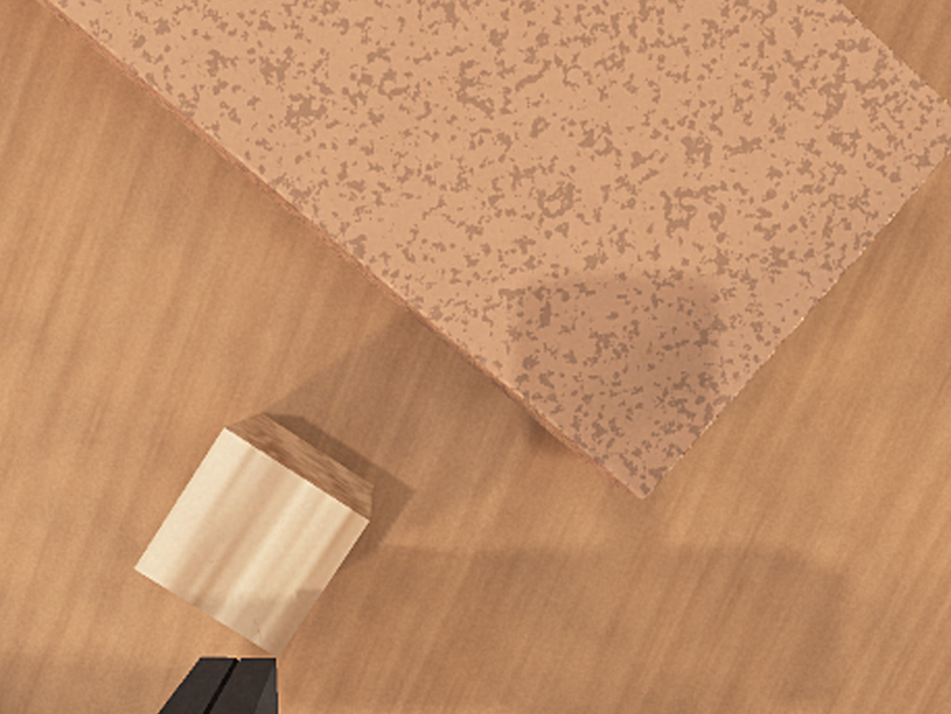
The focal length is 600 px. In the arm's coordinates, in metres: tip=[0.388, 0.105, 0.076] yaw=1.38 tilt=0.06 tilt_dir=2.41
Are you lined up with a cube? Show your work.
Cube: at (258, 532)
Going straight down, the gripper lands at: (277, 614)
Offset right in the image ≈ -0.004 m
Offset up in the image ≈ 0.019 m
Image right, in the arm's axes = (cos(yaw), sin(yaw)) = (cos(1.38), sin(1.38)) = (0.190, 0.982)
Image up, in the arm's axes = (-sin(yaw), cos(yaw)) = (-0.982, 0.190)
Move = offset right × image right + offset up × image up = -0.004 × (0.190, 0.982) + 0.019 × (-0.982, 0.190) = (-0.019, 0.000) m
New position = tip + move = (0.388, 0.105) + (-0.019, 0.000) = (0.369, 0.105) m
Length of the move = √((-0.019)² + 0.000²) = 0.019 m
Lined up (within 0.02 m)? 0.019 < 0.02, so yes
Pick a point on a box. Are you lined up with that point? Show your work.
Box: at (528, 131)
Going straight down, the gripper lands at: (277, 614)
Offset right in the image ≈ 0.058 m
Offset up in the image ≈ 0.107 m
Image right, in the arm's axes = (cos(yaw), sin(yaw)) = (cos(1.38), sin(1.38)) = (0.190, 0.982)
Image up, in the arm's axes = (-sin(yaw), cos(yaw)) = (-0.982, 0.190)
Move = offset right × image right + offset up × image up = 0.058 × (0.190, 0.982) + 0.107 × (-0.982, 0.190) = (-0.094, 0.077) m
New position = tip + move = (0.388, 0.105) + (-0.094, 0.077) = (0.294, 0.182) m
Length of the move = √((-0.094)² + 0.077²) = 0.122 m
Lined up (within 0.02 m)? 0.122 ≥ 0.02, so no
